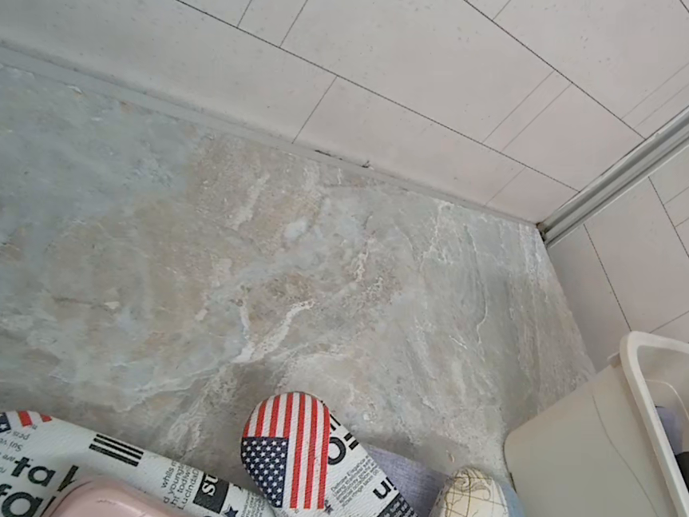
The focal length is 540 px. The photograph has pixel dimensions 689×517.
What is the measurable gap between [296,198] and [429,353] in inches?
7.08

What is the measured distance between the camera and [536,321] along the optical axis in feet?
2.087

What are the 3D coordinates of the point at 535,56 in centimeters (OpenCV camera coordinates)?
(20.0, -19.7, 54.2)

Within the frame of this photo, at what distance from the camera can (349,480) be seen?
330 millimetres

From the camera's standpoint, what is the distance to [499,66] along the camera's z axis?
0.549 m

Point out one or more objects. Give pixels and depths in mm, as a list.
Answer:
- flag-print case (318, 471): 329 mm

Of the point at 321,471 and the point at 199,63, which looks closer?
the point at 321,471

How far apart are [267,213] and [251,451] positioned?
208mm

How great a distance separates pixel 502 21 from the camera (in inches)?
19.90

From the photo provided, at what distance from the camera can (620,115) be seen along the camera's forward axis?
639 mm

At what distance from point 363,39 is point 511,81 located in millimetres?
172

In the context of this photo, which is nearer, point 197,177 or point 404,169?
point 197,177

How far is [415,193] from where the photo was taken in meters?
0.624

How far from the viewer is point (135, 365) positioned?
1.196 ft

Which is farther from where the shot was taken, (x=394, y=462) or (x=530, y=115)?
(x=530, y=115)

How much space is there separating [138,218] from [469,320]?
0.317 m

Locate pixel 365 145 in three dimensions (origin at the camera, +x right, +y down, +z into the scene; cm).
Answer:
(2.9, -11.2, 60.5)

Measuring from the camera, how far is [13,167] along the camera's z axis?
1.293 feet
